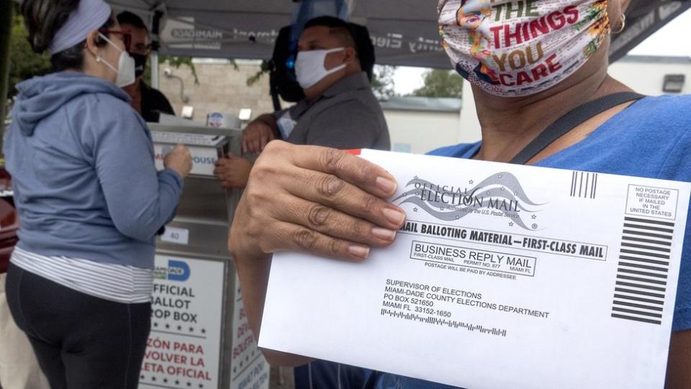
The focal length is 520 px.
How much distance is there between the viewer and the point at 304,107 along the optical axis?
269cm

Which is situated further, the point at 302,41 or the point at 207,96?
the point at 207,96

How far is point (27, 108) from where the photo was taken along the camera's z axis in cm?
202

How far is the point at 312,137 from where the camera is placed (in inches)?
88.0

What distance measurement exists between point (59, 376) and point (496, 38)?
7.02 ft

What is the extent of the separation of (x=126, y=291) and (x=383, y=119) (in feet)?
4.31

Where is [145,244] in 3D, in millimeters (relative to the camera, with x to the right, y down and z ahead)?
(-824, 206, 2160)

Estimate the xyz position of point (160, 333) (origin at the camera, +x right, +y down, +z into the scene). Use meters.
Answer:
(-1.15, 0.87, 3.27)

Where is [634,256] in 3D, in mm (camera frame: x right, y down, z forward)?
(365, 78, 662)

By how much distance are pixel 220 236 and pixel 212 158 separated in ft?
1.75

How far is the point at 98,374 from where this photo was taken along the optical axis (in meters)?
2.00

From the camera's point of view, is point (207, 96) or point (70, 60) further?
point (207, 96)

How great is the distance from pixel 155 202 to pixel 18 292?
63 cm

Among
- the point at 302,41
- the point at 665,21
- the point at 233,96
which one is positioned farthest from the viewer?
the point at 233,96

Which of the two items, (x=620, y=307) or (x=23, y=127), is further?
(x=23, y=127)

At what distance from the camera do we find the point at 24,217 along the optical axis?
2.05 meters

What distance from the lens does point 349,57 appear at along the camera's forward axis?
8.50 ft

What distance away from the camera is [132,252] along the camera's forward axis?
6.84 ft

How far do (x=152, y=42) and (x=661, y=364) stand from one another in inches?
198

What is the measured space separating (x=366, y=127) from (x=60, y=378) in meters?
1.61

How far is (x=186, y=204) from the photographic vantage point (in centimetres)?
323

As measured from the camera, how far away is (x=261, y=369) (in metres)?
3.74

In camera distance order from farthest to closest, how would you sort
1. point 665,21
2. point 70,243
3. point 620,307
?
point 665,21 > point 70,243 > point 620,307
